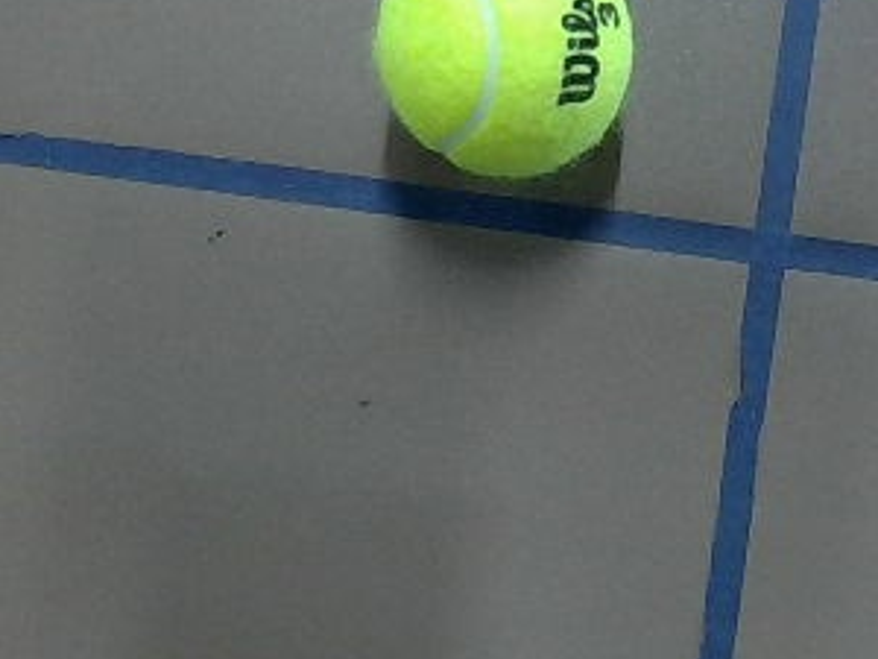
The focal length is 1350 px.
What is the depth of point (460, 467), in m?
0.387
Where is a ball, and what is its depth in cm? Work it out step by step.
Position in the image: (504, 19)
Edge pixels: (376, 43), (633, 43)
Apparent span = 633 - 376 = 257 px
Actual span ≈ 6.5 cm
Depth = focal length × actual span / apparent span = 1350 × 6.5 / 257 = 34.1 cm
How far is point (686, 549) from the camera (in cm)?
38.6
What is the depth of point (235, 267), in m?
0.390
